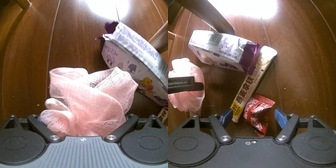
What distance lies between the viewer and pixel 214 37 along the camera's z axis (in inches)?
5.90

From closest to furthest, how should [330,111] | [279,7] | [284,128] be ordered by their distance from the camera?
1. [284,128]
2. [330,111]
3. [279,7]

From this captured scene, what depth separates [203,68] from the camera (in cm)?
22.5

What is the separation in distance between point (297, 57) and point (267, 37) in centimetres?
7.1

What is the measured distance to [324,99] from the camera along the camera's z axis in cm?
14.1

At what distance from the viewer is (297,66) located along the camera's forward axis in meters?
0.164

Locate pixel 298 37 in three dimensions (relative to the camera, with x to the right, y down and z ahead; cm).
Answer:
(9.3, -9.5, 16.3)

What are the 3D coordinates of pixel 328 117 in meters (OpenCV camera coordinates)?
(0.148, 0.063, 0.133)

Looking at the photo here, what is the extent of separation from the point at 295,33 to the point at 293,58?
5.7 centimetres

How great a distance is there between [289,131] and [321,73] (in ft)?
0.478

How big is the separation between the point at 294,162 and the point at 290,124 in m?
0.041

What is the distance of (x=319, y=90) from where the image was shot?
0.147 meters

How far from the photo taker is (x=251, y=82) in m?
0.168

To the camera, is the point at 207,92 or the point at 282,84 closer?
the point at 282,84

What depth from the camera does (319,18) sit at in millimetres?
143

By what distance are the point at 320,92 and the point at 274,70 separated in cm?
10.0

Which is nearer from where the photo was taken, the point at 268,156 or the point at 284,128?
the point at 268,156

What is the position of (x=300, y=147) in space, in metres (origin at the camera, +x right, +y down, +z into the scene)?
(0.029, 0.037, 0.042)

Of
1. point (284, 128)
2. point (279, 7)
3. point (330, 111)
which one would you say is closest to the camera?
point (284, 128)

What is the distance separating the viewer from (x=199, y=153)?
3.7 centimetres

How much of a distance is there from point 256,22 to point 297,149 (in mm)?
234

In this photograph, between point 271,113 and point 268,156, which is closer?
point 268,156

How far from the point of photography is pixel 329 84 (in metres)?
0.140
